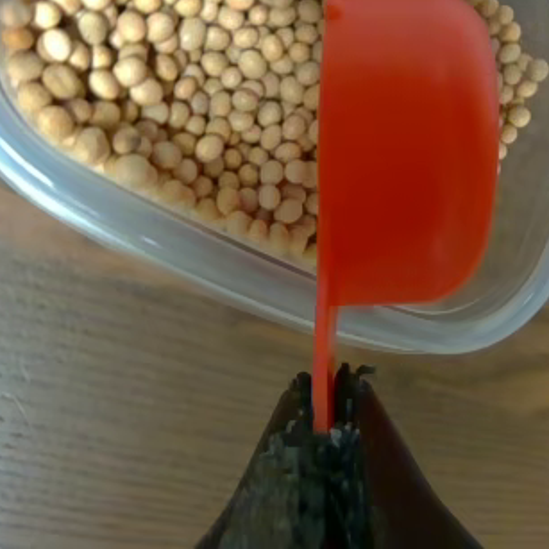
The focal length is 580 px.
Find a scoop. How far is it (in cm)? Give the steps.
Pixel: (410, 86)
Opposite edges: (319, 208), (490, 212)
Size in the image = √((490 - 319)² + (212 - 208)²) = 171 px
Real size ≈ 2.9 cm
Depth = focal length × real size / size in the image = 580 × 2.9 / 171 = 9.8 cm
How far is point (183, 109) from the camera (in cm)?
14.2
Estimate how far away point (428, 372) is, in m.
0.23
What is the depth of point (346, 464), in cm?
7.1
